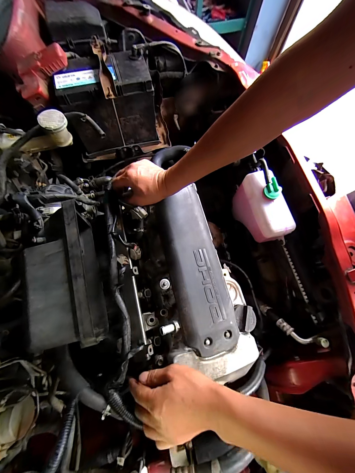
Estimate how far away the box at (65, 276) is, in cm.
34.9
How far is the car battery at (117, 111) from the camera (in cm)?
55.7
